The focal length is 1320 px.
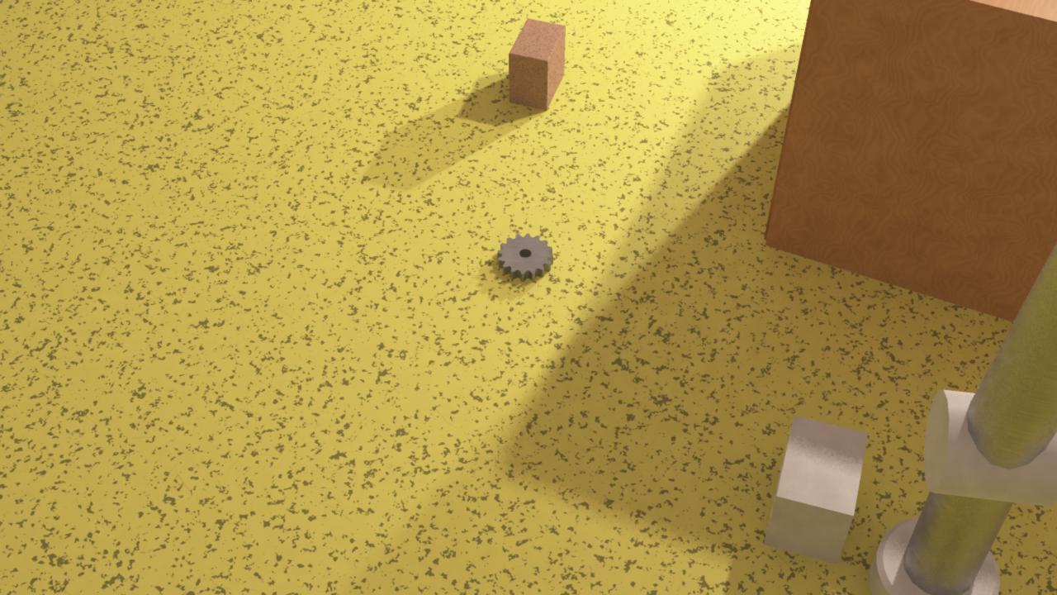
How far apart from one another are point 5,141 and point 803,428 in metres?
0.843

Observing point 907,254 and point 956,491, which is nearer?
point 956,491

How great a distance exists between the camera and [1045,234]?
1095mm

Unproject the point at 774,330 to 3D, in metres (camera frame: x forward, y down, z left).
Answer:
(1.169, 0.029, -0.218)

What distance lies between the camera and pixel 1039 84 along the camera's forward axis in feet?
3.283

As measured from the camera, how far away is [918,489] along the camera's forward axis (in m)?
1.059

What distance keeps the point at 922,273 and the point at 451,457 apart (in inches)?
17.85

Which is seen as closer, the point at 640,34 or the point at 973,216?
the point at 973,216

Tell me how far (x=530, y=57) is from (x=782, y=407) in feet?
1.461

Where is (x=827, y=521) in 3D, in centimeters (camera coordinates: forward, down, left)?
(97.8, 16.6, -22.1)

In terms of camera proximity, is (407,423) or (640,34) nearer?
(407,423)

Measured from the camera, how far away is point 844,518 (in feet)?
3.178

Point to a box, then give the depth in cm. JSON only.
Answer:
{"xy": [537, 64], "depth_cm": 132.3}

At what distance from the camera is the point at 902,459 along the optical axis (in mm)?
1079

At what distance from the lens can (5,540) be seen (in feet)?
3.366

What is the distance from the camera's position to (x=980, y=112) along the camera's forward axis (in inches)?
40.92

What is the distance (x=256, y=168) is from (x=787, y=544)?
0.635 m

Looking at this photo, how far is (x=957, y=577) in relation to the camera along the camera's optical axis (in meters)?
0.935
